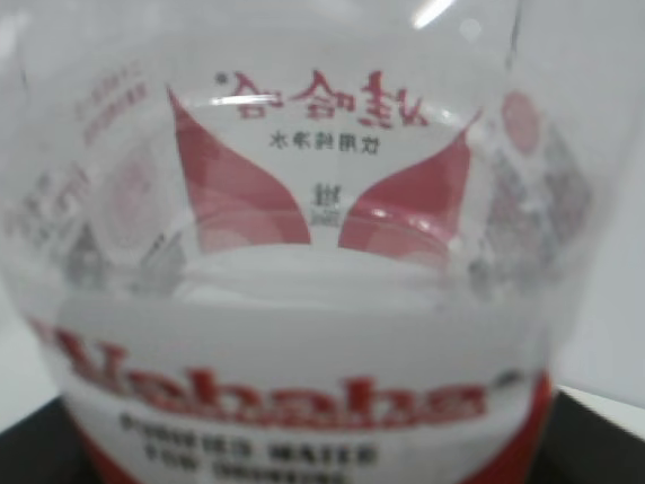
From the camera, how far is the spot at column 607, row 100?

The spot at column 607, row 100 sits about 32.4 cm away.

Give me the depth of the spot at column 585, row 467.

6.7 cm, roughly.

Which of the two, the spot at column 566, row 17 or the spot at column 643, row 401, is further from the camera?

Farther: the spot at column 643, row 401

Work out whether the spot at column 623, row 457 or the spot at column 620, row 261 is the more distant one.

Farther: the spot at column 620, row 261

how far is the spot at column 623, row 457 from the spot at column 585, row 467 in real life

0.5 cm or so.

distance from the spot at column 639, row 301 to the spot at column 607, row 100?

The distance is about 12.8 cm.

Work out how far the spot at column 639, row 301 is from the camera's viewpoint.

It's about 35.5 cm away.

